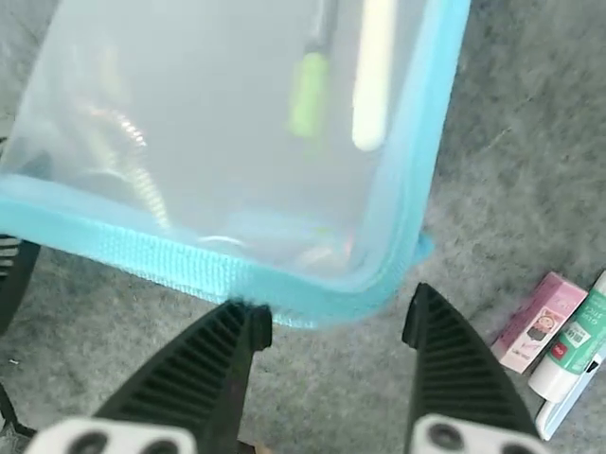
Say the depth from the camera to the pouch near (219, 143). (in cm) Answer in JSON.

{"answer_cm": 20.1}

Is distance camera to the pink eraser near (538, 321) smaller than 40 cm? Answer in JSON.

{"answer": true}

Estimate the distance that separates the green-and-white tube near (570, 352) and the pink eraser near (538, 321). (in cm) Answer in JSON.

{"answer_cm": 2.9}

